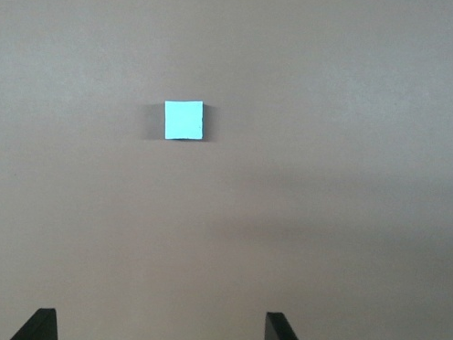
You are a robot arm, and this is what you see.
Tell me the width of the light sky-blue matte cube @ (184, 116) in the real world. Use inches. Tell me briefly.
The light sky-blue matte cube @ (184, 116) is approximately 2.3 inches in width.

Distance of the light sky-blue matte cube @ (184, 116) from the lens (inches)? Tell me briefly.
In camera coordinates, the light sky-blue matte cube @ (184, 116) has a depth of 22.0 inches.

